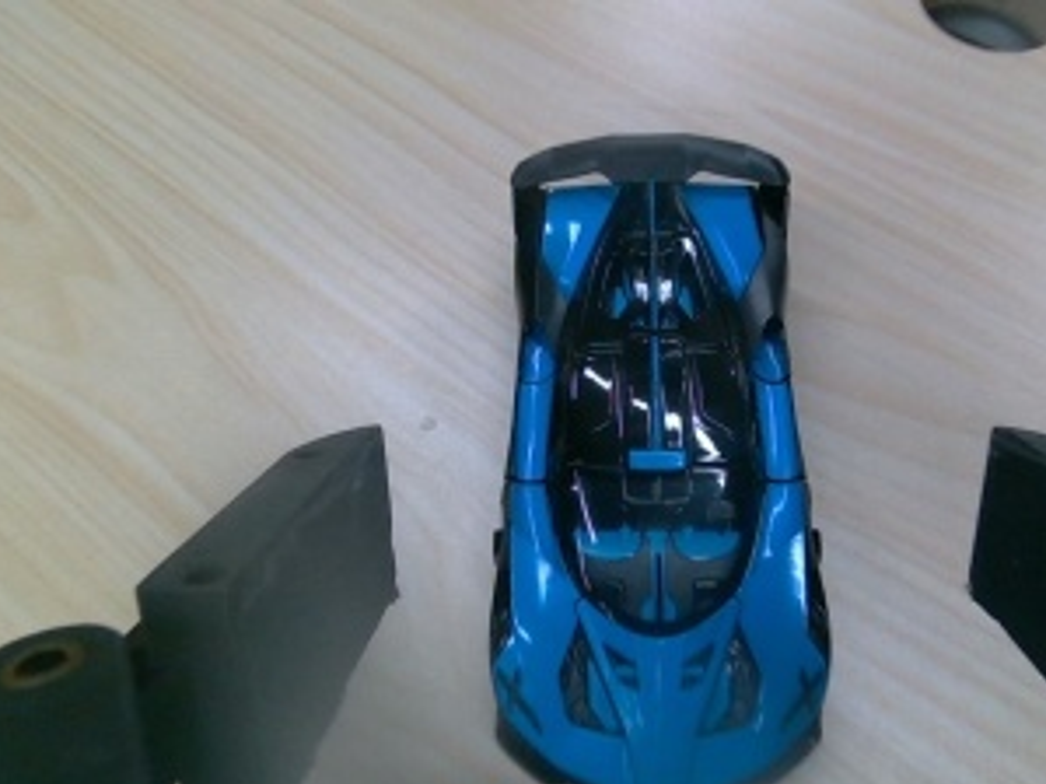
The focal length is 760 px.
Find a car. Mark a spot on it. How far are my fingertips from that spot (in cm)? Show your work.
Where the fingertips would meet: pixel (674, 463), depth ≈ 11.2 cm
Car: pixel (659, 638), depth ≈ 14.5 cm
Ahead = object depth - fingertip depth = 14.5 - 11.2 = 3.3 cm
Right of the fingertips ≈ 0.0 cm
Down from the fingertips ≈ 3.6 cm
Distance = √(ahead² + right² + down²) = √(3.3² + 0.0² + 3.6²) = 4.9 cm
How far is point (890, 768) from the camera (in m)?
0.156
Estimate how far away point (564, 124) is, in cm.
23.7
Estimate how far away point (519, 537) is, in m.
0.154
